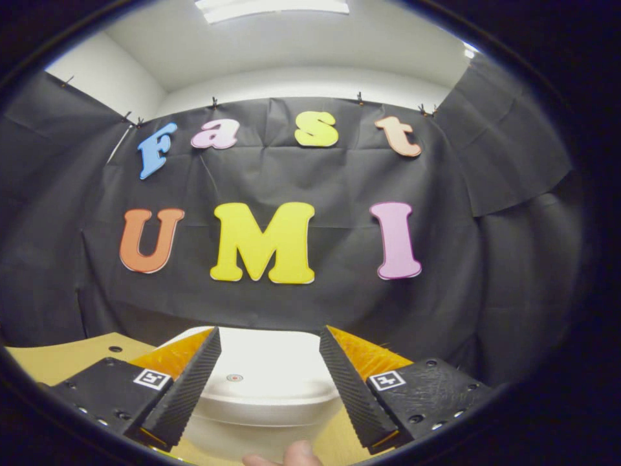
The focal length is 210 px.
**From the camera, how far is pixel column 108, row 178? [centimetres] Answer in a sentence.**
The range from the camera to pixel column 108, row 178 is 41.5 cm.

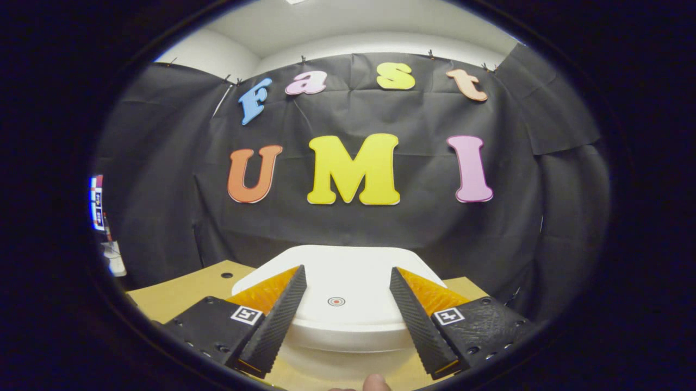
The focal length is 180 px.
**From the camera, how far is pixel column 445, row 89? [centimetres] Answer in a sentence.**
The range from the camera to pixel column 445, row 89 is 51.4 cm.

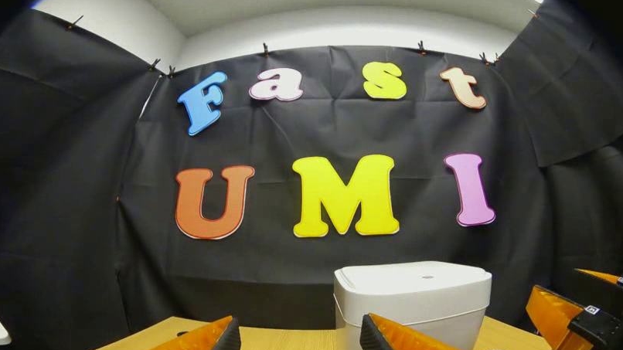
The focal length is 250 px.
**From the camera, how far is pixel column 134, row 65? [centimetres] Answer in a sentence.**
The range from the camera to pixel column 134, row 65 is 68.0 cm.

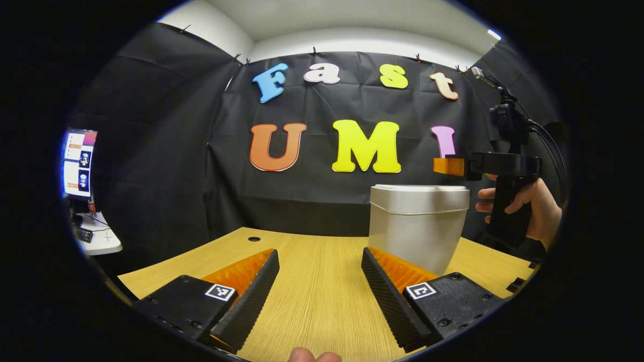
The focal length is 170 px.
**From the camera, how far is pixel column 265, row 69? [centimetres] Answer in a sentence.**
The range from the camera to pixel column 265, row 69 is 79.9 cm.

